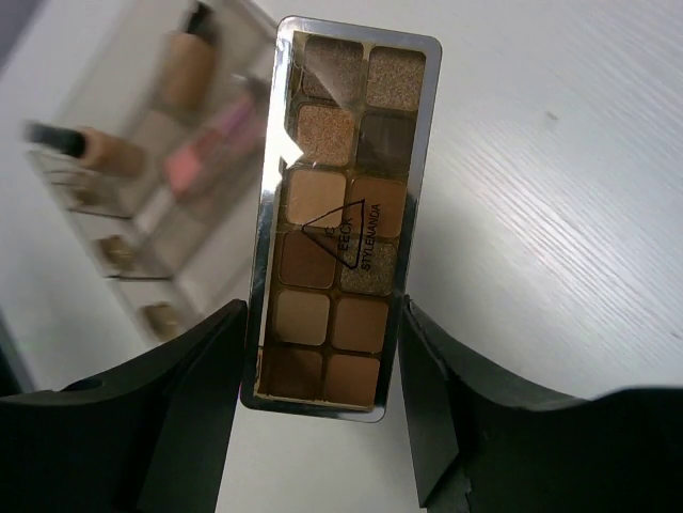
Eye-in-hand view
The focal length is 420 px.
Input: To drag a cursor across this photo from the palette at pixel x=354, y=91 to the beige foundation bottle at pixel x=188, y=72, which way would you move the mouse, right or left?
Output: Left
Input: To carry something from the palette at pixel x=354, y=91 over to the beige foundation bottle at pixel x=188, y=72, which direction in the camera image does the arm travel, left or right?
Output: Left
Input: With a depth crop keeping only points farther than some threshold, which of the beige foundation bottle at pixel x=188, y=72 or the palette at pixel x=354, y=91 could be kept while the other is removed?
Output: The beige foundation bottle
